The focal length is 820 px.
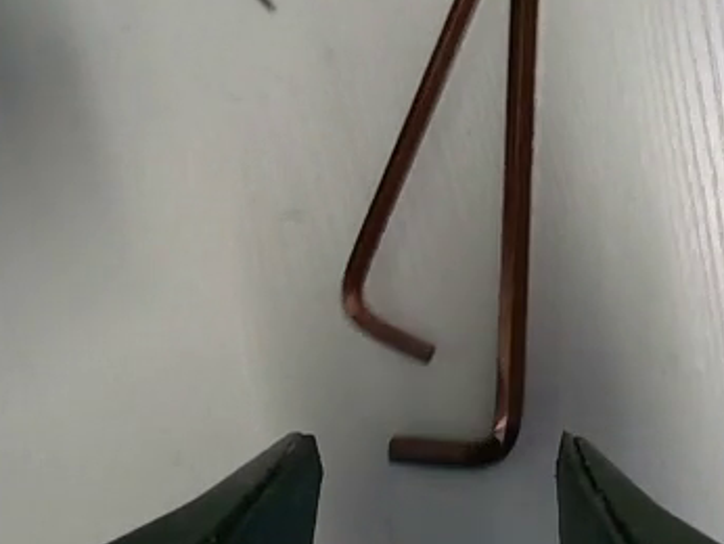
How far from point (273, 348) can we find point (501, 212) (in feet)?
0.276

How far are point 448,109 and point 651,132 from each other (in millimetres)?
58

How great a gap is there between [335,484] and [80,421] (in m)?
0.094

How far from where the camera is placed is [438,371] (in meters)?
0.245

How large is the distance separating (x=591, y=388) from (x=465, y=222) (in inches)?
2.37

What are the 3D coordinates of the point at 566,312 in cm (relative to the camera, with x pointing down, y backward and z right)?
(1.2, -23.1, 5.9)

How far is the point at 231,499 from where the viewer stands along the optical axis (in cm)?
11.0

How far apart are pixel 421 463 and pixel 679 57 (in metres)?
0.137

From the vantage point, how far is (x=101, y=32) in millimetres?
278

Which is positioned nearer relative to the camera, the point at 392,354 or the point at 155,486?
the point at 392,354

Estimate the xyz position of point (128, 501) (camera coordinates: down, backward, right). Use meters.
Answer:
(0.079, -0.287, -0.080)

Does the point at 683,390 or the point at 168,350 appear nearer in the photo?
the point at 683,390

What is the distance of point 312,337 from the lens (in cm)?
25.9

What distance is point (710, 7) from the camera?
0.701 feet

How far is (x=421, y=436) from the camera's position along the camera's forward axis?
248mm

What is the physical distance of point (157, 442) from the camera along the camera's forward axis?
28.1cm

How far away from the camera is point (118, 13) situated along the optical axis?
27.5 centimetres

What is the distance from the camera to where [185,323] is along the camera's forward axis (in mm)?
274

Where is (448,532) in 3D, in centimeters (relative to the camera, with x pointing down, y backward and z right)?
(8.1, -24.7, 2.7)

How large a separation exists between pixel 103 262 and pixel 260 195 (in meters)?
0.061

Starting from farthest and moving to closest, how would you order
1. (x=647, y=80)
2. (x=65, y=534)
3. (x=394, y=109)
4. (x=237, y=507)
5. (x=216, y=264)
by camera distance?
(x=65, y=534) → (x=216, y=264) → (x=394, y=109) → (x=647, y=80) → (x=237, y=507)

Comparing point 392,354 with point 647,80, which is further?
point 392,354

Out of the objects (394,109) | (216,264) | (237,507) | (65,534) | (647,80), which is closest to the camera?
(237,507)
